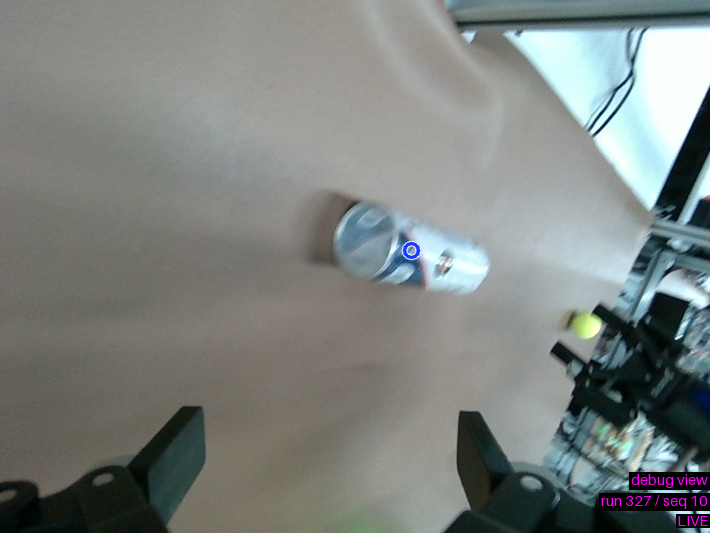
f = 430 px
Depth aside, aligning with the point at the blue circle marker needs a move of 62 millimetres right and 60 millimetres up.
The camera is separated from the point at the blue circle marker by 426 millimetres.
